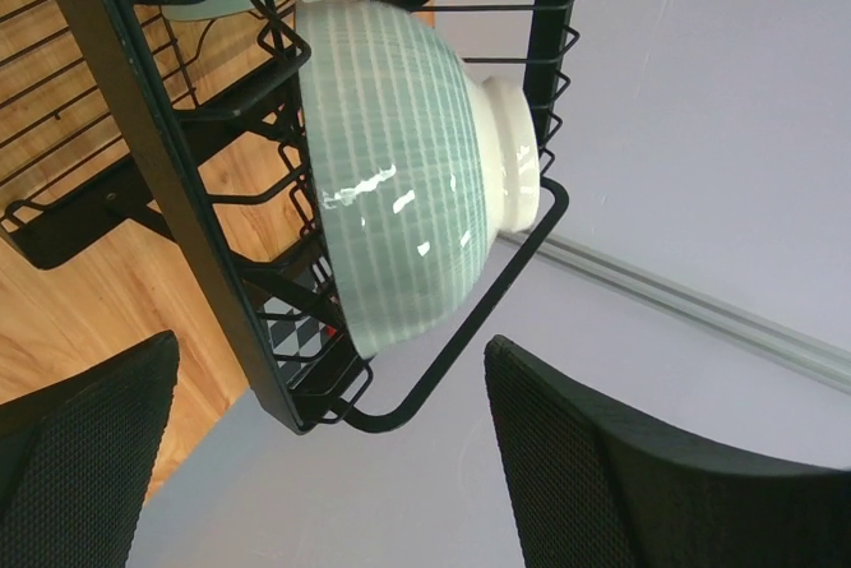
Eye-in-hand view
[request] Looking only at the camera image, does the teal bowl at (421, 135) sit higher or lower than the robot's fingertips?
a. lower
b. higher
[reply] b
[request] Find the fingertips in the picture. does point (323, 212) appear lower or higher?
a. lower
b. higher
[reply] b
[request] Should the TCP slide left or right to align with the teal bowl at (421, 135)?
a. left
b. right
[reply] b
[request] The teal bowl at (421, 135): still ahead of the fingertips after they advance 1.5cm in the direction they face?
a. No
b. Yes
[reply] b
